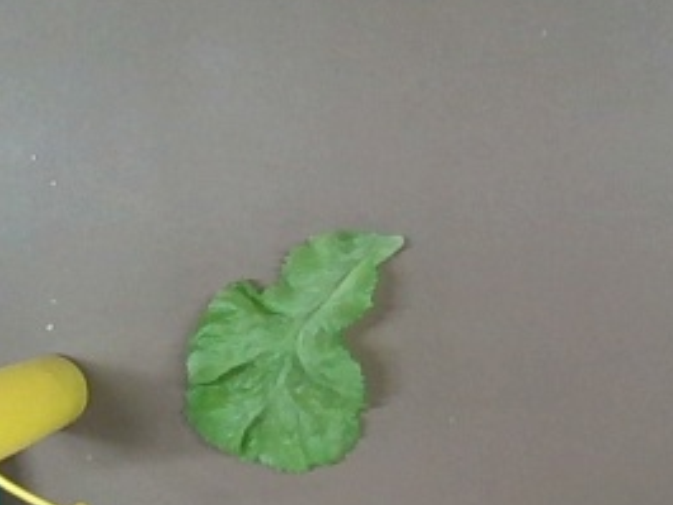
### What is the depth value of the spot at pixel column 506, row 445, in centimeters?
59.5

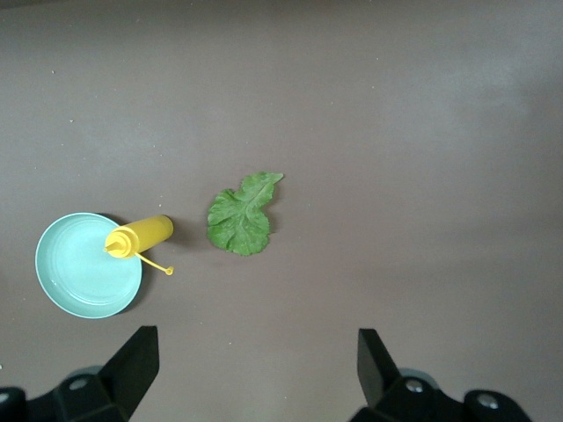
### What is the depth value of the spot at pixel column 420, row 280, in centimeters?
60.6

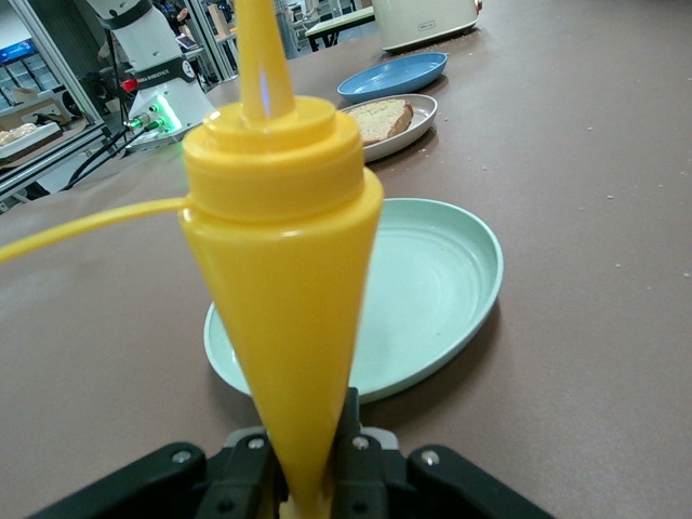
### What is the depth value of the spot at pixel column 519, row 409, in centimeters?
19.5

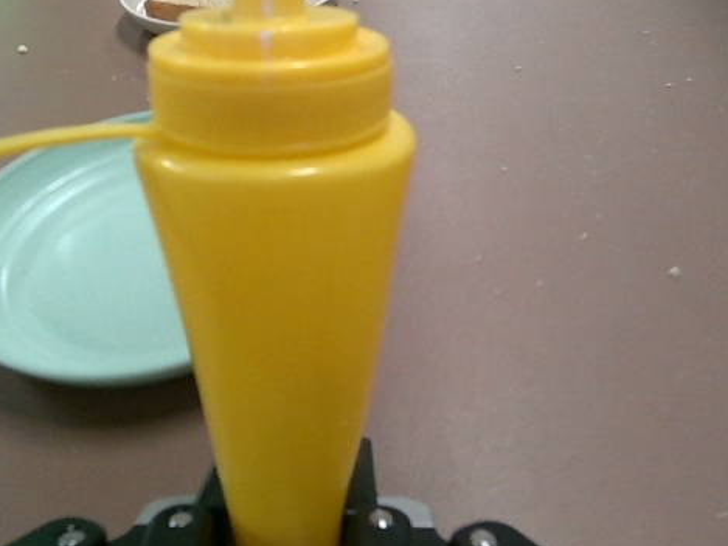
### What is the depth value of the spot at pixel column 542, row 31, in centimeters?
50.3

